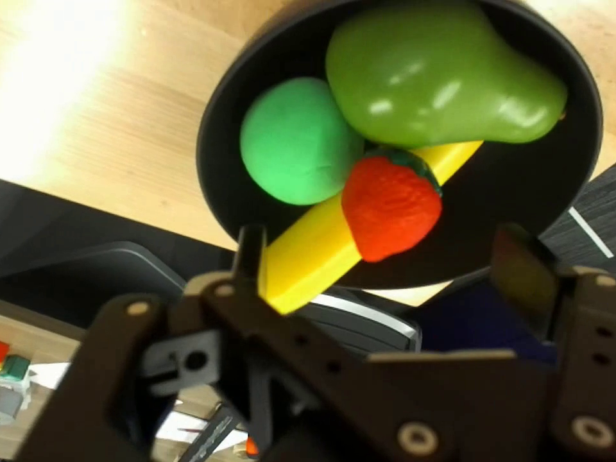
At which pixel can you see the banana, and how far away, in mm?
(317,250), 233 mm

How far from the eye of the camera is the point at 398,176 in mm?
189

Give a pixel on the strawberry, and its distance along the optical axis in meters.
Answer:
(391, 208), 0.189 meters

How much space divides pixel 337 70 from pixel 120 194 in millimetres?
197

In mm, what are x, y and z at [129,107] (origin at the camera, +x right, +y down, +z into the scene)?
(-99, -69, 263)

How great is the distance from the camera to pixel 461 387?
3.38 inches

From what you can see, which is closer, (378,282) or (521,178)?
(521,178)

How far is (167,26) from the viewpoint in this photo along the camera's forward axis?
0.736 ft

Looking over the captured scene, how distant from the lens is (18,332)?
0.776 metres

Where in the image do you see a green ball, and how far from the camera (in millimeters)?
(301, 141), 207 millimeters

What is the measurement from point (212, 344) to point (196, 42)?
0.173 m

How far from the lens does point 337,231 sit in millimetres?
231

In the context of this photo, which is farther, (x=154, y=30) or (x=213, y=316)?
(x=154, y=30)

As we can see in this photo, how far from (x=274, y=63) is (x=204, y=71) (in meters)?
0.044

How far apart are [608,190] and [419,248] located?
1475mm

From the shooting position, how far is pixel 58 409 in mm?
79

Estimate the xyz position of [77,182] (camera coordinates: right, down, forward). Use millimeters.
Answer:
(-152, -32, 313)

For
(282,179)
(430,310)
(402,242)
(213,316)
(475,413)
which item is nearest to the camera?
(475,413)

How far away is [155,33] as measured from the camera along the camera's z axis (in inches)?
8.96

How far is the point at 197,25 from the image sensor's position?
0.731 feet
